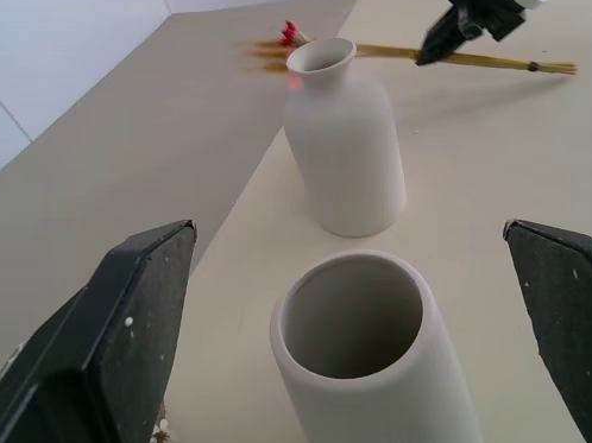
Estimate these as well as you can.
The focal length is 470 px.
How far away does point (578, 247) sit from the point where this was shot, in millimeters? About 76 millimeters from the camera.
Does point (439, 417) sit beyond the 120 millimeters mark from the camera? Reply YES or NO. YES
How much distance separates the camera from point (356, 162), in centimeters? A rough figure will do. 32 centimeters from the camera.
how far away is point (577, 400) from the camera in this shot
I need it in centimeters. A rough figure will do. 8 centimeters.
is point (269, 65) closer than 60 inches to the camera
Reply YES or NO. YES
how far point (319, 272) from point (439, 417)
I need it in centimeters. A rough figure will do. 7 centimeters
